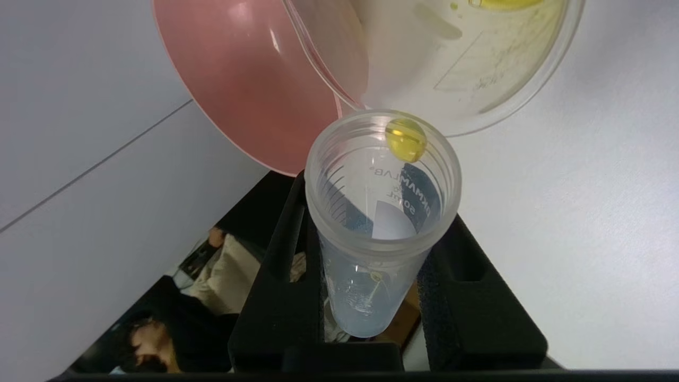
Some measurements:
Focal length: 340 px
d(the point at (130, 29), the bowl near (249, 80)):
11.1 centimetres.
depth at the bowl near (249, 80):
27.5 centimetres.
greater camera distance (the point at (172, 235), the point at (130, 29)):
The point at (172, 235).
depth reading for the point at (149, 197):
46.1 centimetres.
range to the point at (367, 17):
22.9 centimetres.
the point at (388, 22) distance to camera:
22.1 centimetres.
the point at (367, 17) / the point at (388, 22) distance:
1.7 centimetres.
